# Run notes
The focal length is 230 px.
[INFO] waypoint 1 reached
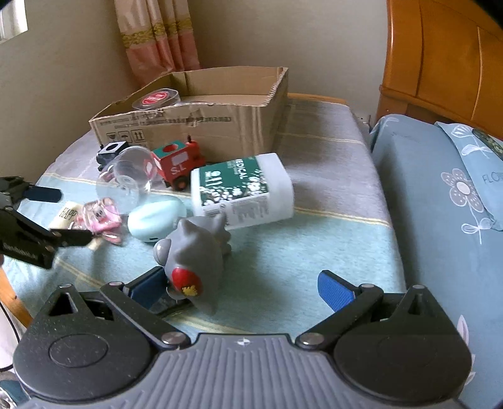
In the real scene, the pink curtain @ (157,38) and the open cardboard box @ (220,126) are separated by 61.7 cm, point to point.
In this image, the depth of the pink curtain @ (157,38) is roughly 54.9 cm.
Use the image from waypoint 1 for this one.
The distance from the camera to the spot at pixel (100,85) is 58.6 cm.
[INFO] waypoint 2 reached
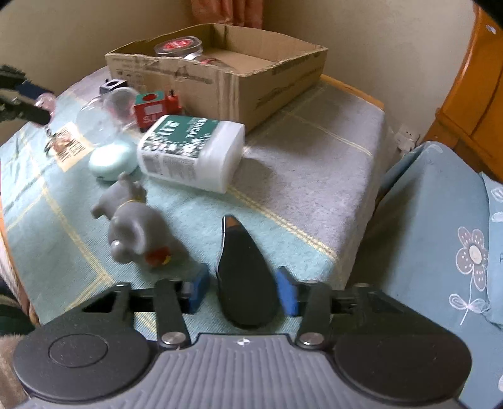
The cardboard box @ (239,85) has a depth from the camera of 18.6 cm.
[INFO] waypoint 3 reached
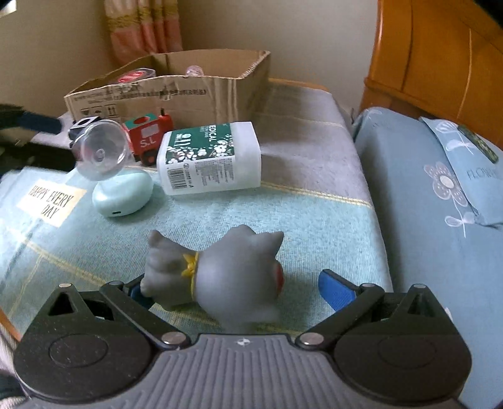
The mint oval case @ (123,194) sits 17.5 cm from the camera.
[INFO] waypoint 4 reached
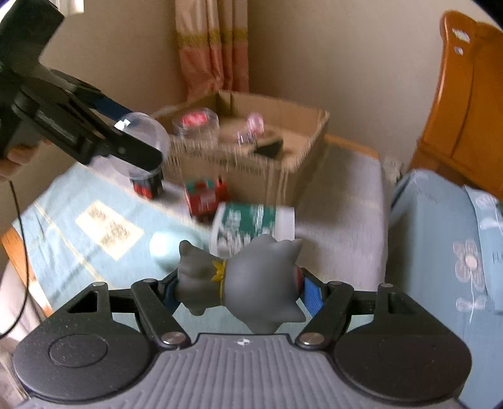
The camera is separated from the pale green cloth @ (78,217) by 29.1 cm.
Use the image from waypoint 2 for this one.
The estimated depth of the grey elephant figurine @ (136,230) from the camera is 12.7 cm.
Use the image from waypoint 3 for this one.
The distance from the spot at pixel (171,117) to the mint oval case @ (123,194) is 11.0 cm.
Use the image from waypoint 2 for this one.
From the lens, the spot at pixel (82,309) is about 6.3 cm away.
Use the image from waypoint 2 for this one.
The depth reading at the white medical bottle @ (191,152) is 17.3 cm.
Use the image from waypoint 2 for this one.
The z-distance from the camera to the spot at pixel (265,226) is 19.0 cm.
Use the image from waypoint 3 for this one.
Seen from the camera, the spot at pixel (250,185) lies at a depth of 19.5 cm.
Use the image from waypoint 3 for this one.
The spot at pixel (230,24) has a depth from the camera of 70.8 cm.
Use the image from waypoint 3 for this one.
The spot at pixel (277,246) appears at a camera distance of 11.6 cm.
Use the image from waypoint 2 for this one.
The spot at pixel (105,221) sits 18.4 cm from the camera.
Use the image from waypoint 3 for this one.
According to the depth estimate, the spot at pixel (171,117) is 23.4 cm from the camera.
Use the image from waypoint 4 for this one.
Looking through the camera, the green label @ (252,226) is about 23.2 cm away.
